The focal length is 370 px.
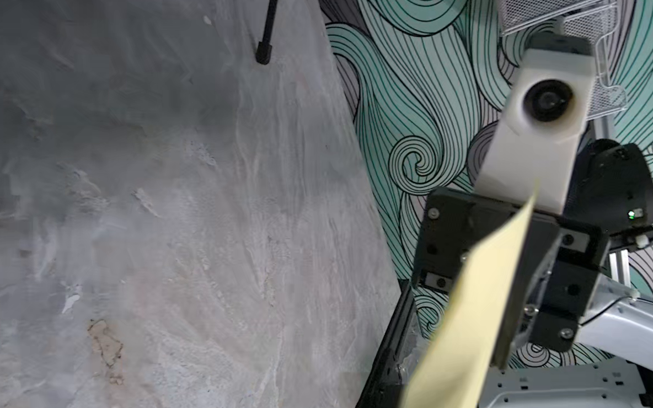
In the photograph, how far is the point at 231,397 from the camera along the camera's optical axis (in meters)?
0.315

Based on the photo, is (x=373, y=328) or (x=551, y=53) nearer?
(x=551, y=53)

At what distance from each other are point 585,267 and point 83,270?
0.981 feet

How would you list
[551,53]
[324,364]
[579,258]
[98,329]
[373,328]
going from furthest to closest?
1. [373,328]
2. [324,364]
3. [98,329]
4. [579,258]
5. [551,53]

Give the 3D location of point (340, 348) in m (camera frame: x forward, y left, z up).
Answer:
(0.482, -0.021, -0.180)

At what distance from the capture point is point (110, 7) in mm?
308

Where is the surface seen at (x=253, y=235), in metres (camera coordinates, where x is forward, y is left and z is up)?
(0.388, 0.070, -0.031)

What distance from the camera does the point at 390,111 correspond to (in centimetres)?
72.8

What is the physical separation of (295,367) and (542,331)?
270 mm

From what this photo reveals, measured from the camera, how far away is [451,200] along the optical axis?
211 mm

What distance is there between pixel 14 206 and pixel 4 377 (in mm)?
82

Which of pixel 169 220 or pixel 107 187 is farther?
pixel 169 220

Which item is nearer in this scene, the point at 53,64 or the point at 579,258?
the point at 579,258

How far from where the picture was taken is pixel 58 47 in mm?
268

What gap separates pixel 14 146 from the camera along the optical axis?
0.768 feet

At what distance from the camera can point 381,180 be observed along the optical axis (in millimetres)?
770

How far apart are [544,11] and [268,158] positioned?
44.2 cm

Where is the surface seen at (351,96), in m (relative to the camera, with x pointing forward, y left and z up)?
(0.749, -0.055, 0.196)

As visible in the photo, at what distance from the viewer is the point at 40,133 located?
0.247m

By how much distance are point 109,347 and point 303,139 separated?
0.332m

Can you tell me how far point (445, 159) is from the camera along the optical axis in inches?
28.00

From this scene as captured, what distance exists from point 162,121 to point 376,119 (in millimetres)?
485

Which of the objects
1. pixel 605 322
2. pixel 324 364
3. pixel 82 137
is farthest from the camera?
pixel 324 364
